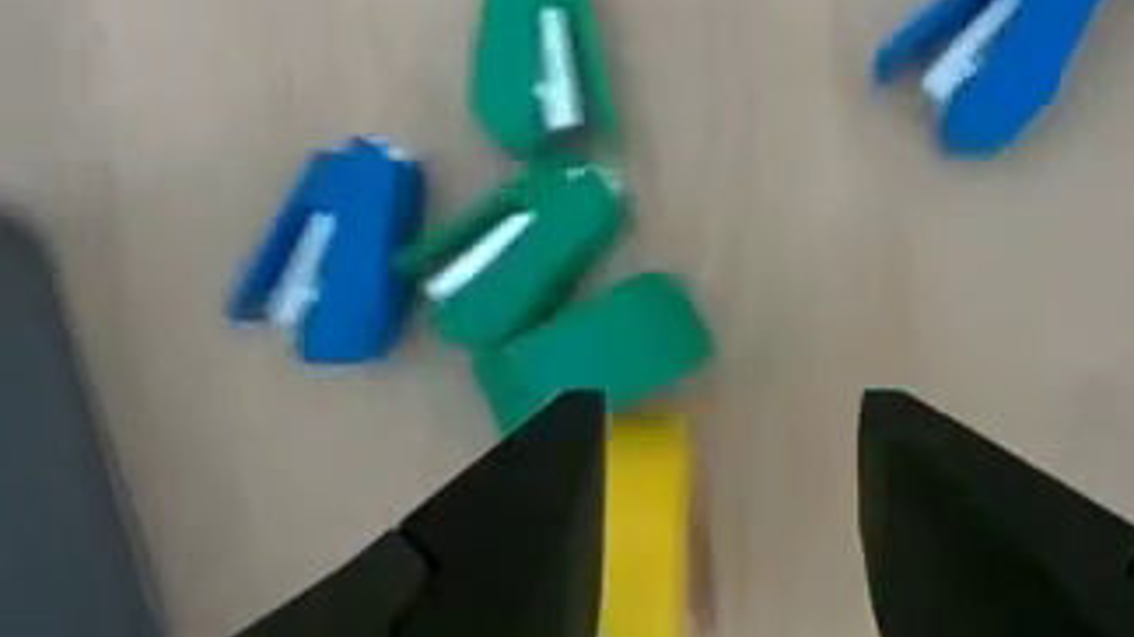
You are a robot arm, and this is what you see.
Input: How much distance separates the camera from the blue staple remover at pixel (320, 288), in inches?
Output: 7.6
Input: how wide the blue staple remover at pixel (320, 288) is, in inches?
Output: 1.0
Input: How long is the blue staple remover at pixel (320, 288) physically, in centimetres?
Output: 3.7
